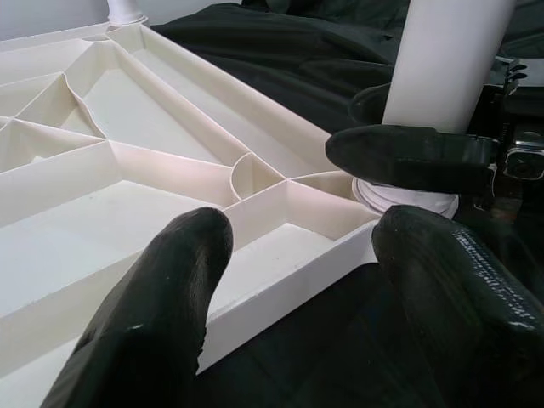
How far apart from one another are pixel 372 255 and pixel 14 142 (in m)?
0.153

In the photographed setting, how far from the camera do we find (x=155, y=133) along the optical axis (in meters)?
0.175

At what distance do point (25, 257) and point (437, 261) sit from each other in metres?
0.125

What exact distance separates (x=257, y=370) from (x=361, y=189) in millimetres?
61

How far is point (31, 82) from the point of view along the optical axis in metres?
0.185

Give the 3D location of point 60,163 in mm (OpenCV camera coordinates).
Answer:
(-77, -15, 125)

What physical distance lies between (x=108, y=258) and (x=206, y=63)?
0.130 metres

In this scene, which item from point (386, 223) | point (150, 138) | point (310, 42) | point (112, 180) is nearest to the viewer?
point (386, 223)

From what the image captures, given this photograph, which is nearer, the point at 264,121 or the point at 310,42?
the point at 264,121

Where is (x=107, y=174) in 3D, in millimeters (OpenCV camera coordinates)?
(-66, -12, 139)

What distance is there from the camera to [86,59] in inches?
8.60

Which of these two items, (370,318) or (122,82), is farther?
(122,82)

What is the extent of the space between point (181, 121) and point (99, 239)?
8.2cm

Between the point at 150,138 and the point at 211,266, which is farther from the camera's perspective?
the point at 150,138

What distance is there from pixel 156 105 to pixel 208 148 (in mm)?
61

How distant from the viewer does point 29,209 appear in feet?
0.414

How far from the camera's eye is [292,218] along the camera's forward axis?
12.5cm

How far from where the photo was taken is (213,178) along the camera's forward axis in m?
0.125

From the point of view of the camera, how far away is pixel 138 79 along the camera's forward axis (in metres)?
0.214

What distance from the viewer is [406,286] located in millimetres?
81

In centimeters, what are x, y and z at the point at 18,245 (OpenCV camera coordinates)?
(-8.7, 1.4, 11.7)

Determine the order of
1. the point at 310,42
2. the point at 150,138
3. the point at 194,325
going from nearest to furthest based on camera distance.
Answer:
the point at 194,325
the point at 150,138
the point at 310,42

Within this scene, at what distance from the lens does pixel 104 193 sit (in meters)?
0.138
